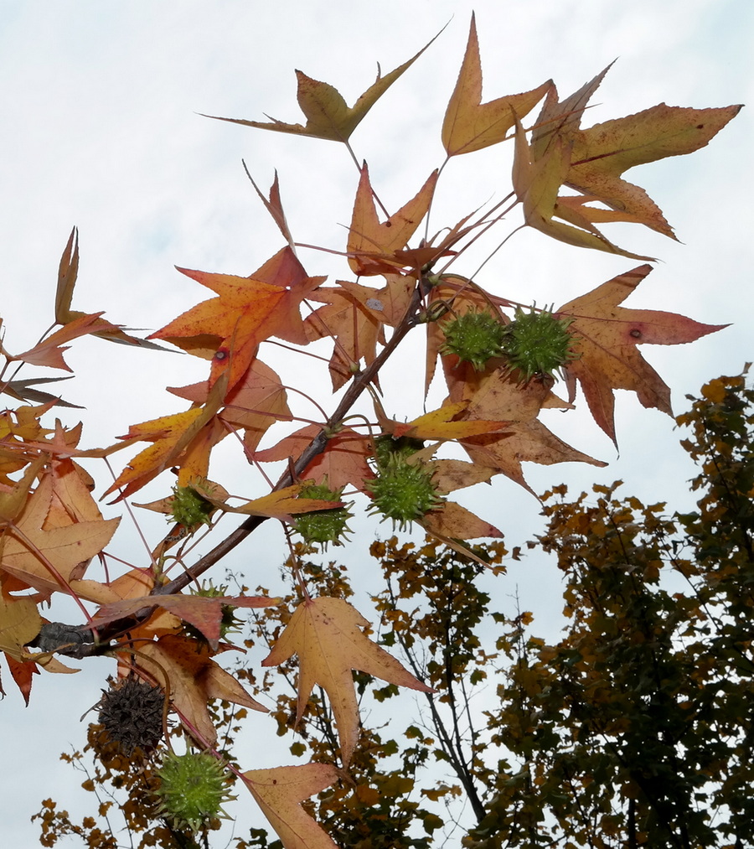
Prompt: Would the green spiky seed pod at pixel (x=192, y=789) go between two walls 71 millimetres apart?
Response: yes

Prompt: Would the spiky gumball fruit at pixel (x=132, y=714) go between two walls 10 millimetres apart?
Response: no

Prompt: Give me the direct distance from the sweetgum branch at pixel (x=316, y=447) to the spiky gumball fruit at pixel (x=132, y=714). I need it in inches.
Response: 5.8 inches

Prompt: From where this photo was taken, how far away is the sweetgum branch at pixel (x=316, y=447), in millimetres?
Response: 531 millimetres

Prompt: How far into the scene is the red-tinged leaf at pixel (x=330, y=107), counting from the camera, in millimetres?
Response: 523 millimetres

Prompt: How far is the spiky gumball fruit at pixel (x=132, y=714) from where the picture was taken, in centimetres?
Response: 54.9 centimetres

